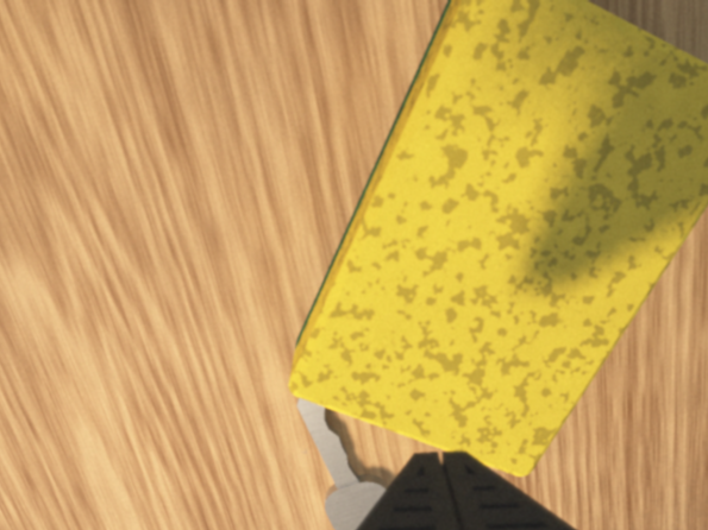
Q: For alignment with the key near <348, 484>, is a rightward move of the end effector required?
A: No
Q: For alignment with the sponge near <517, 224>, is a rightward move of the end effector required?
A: Yes
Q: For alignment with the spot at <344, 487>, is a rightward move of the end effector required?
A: No
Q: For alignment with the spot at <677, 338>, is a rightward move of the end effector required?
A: Yes
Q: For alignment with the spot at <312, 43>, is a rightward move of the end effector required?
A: No
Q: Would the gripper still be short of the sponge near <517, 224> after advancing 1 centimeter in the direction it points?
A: Yes
